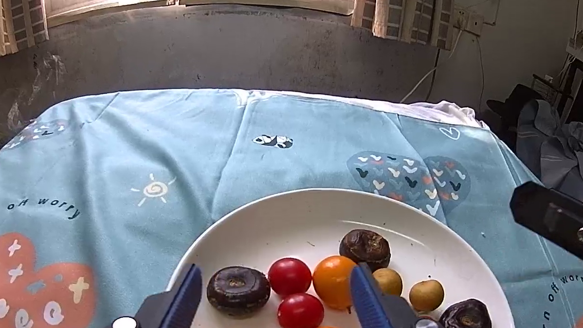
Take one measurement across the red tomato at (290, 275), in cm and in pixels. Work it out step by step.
Physical size ≈ 3.0 cm
Edge pixels: (268, 280), (311, 272)
Size in the image = √((311 - 268)² + (280 - 272)²) = 44 px
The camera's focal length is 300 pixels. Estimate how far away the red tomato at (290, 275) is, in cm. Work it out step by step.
Depth = focal length · physical size / size in the image = 300 · 3.0 / 44 = 20.5 cm
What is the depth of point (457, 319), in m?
0.174
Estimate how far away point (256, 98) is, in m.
0.486
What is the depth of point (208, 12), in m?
0.790
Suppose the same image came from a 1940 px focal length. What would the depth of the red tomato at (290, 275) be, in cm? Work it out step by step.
Depth = focal length · physical size / size in the image = 1940 · 3.0 / 44 = 132.3 cm
